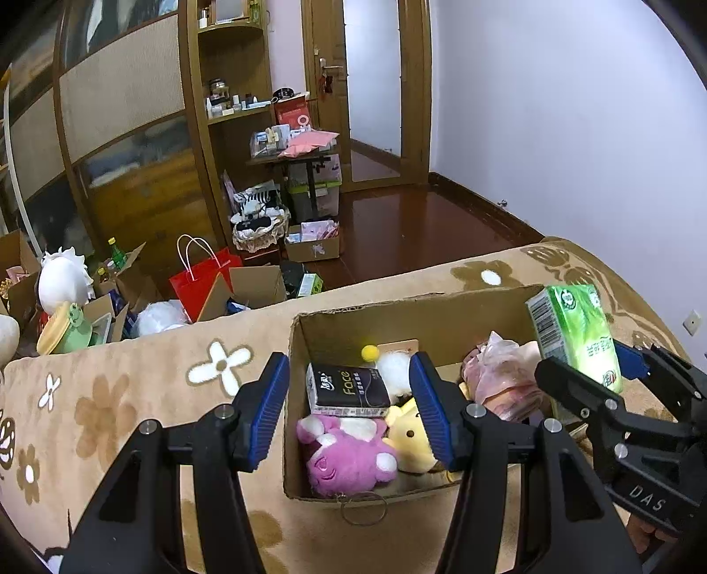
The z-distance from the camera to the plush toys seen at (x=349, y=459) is 0.14 m.
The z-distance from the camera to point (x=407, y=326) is 0.23 m.
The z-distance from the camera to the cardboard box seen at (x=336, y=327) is 0.23 m.
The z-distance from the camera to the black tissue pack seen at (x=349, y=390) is 0.21 m.
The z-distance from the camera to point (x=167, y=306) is 0.75 m.
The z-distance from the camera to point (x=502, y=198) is 1.43 m.
